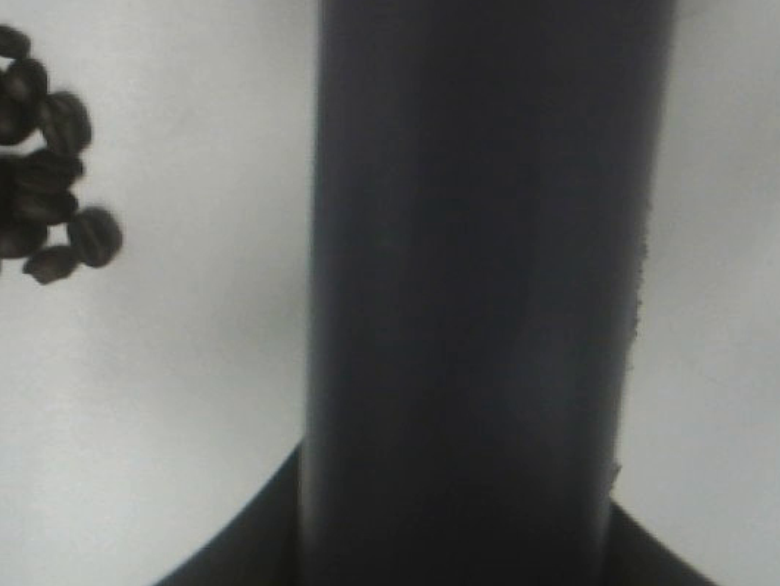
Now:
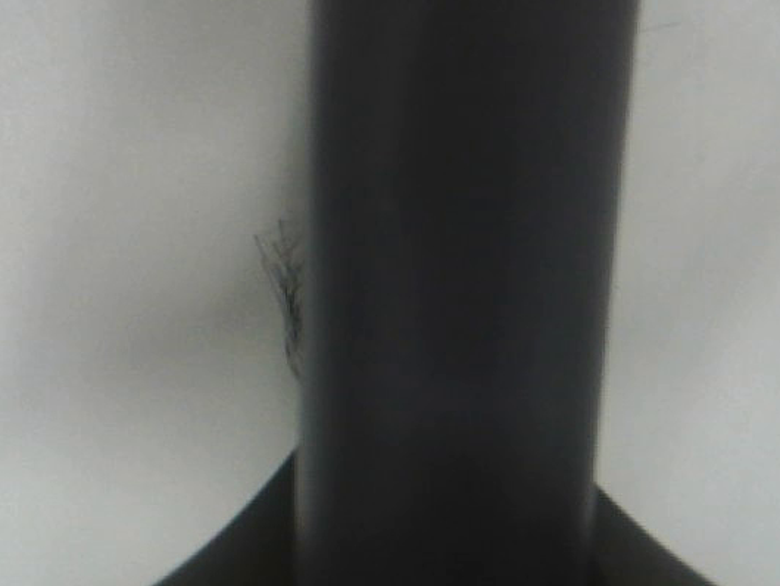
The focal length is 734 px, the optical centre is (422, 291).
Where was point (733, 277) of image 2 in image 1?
out of view
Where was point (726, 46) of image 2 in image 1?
out of view
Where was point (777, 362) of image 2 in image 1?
out of view
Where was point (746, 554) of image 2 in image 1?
out of view
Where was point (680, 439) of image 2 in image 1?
out of view
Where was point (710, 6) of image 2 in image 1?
out of view
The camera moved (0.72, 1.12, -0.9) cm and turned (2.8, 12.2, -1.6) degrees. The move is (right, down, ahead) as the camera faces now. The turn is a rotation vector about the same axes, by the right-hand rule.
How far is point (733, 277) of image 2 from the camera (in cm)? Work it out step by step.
Same point in image 1: out of view, so can't triangulate
Depth ≈ 19.6 cm
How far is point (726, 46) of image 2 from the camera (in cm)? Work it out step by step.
Same point in image 1: out of view, so can't triangulate
Depth ≈ 17.5 cm
